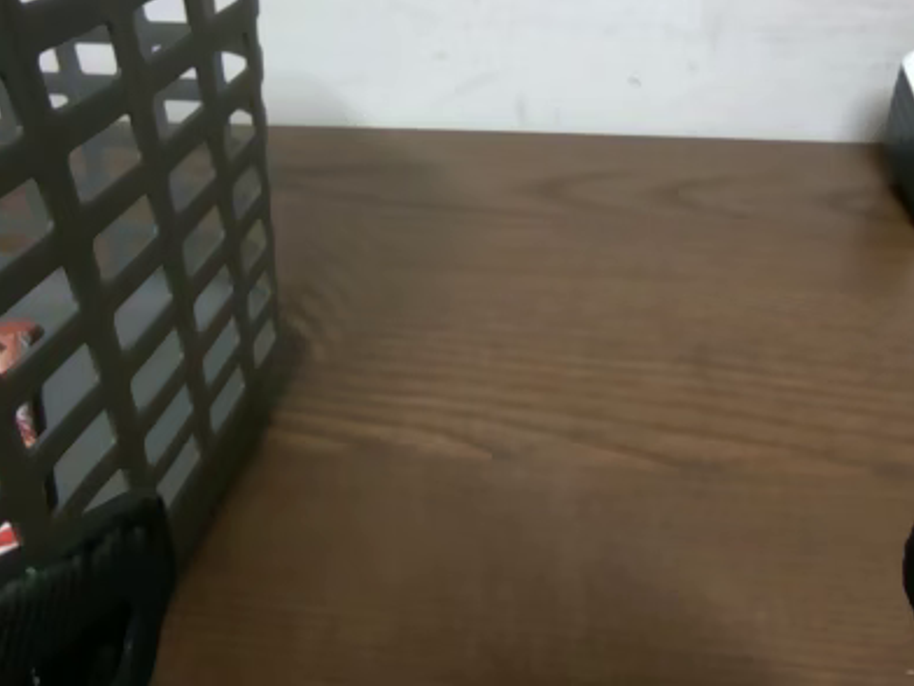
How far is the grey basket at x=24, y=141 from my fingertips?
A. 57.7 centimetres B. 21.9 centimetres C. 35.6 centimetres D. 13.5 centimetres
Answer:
D. 13.5 centimetres
